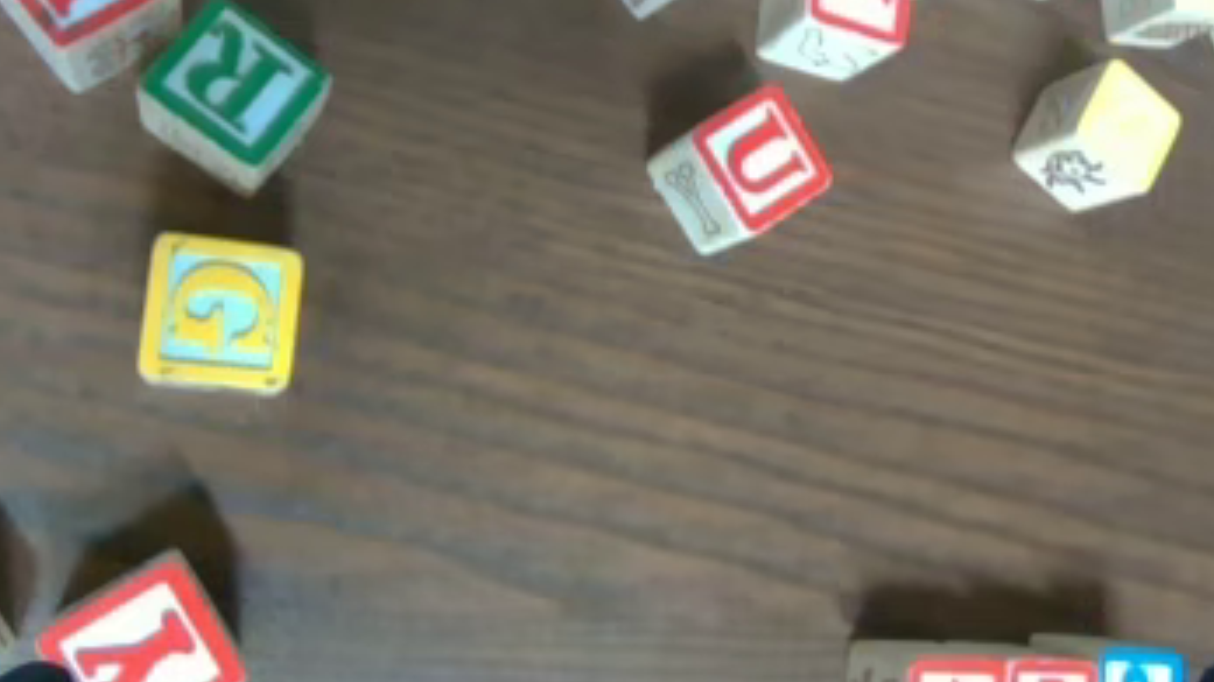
<question>Would a 10 mm gap between the fingers be wide enough for the yellow block at (222, 299)? Return a boolean.</question>
<answer>False</answer>
<question>right or left: to end up in the horizontal centre of the frame, which way does the yellow block at (222, 299) move?</question>
<answer>right</answer>
